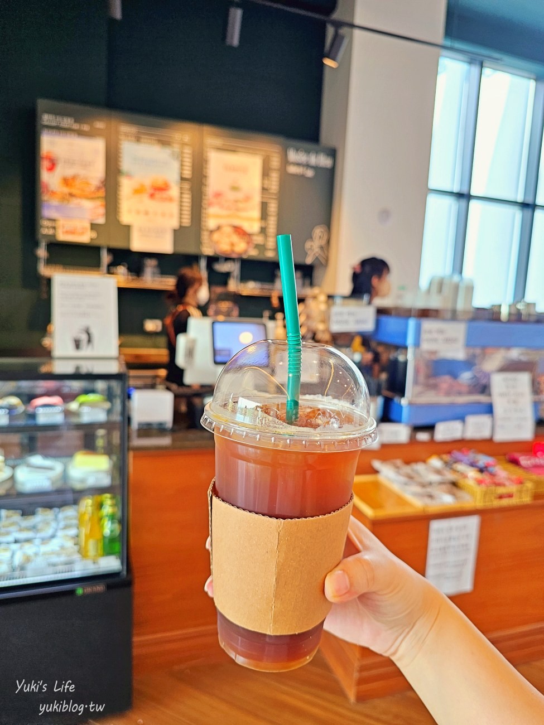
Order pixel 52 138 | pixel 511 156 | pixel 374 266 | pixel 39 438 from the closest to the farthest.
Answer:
1. pixel 39 438
2. pixel 374 266
3. pixel 52 138
4. pixel 511 156

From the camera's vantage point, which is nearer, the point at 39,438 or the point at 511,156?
the point at 39,438

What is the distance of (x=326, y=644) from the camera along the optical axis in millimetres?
2414

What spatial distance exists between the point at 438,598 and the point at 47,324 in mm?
4616

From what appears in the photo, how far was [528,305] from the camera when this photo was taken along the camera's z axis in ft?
8.86

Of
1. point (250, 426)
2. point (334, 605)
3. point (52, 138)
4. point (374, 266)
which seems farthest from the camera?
point (52, 138)

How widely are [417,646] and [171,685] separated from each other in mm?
1619

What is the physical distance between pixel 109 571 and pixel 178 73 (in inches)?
191

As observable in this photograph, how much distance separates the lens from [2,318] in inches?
185

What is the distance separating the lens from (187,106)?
5.16 m

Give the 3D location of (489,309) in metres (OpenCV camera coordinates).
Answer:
(1.14, -0.28, 2.61)

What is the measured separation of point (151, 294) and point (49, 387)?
10.8 feet

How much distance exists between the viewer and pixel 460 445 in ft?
8.32

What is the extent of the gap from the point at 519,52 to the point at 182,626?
7013 mm

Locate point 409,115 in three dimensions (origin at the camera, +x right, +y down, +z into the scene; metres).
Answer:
(1.43, -2.58, 5.22)

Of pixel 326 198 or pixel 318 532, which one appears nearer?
pixel 318 532

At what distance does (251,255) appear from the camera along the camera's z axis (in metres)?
5.03

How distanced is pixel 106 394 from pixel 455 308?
1.80 m

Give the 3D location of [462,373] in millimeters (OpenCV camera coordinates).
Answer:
(960, 55, 2521)

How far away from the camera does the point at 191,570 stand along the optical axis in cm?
226

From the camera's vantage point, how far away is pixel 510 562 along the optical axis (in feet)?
7.70

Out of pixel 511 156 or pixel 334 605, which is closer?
pixel 334 605

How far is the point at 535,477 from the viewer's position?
2377 mm
